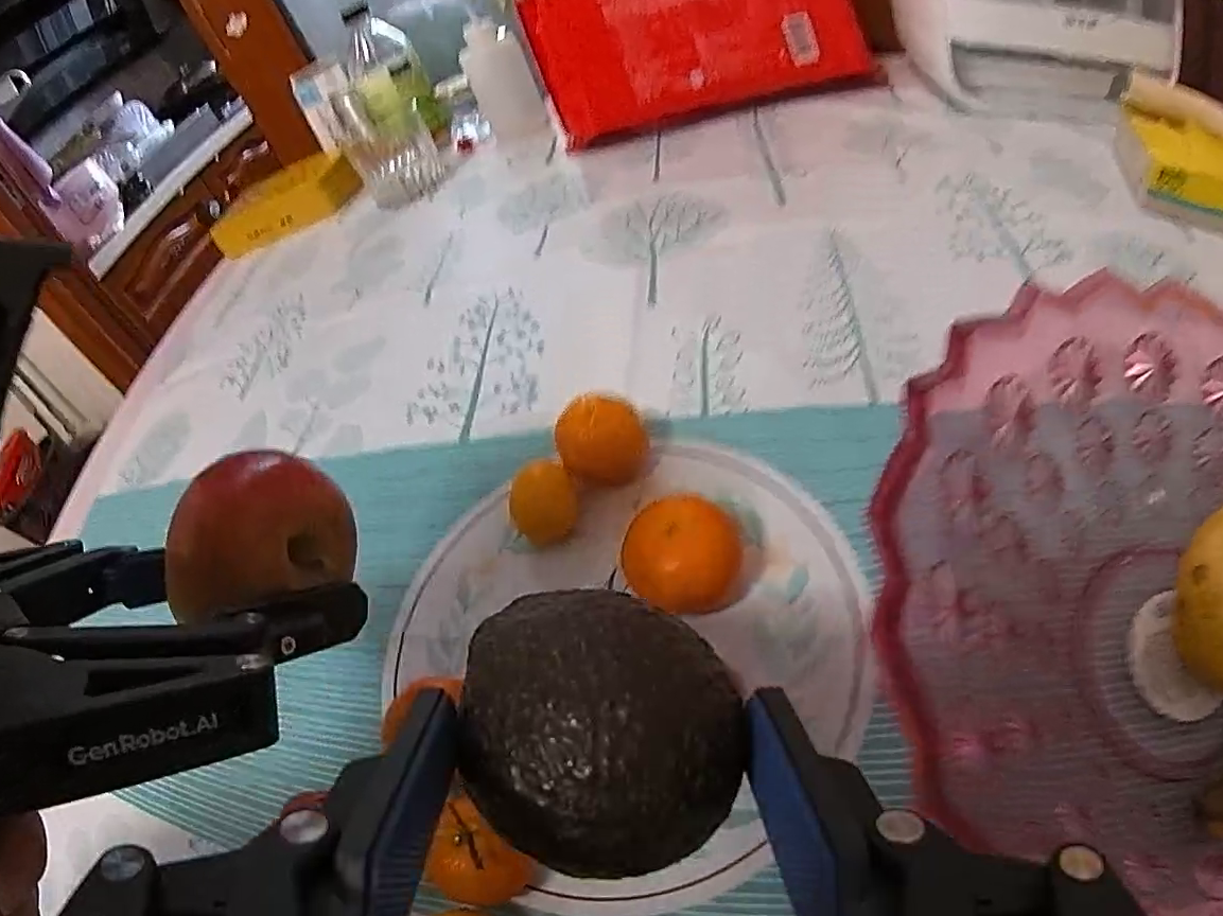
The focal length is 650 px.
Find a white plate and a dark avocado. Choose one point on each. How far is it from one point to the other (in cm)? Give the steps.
White plate: at (821, 543), depth: about 24.9 cm
Dark avocado: at (603, 735), depth: about 9.4 cm
Offset in the image plane: about 9.2 cm
Depth offset = 24.9 - 9.4 = 15.5 cm
Distance = sqrt(offset in the image plane^2 + depth offset^2) = sqrt(9.2^2 + 15.5^2) = 18.0 cm
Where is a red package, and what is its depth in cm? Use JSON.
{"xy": [692, 40], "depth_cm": 41.1}
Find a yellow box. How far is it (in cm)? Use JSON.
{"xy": [283, 204], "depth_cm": 58.5}
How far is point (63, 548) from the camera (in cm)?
16.8
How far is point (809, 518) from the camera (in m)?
0.26
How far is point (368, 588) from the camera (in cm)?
30.4
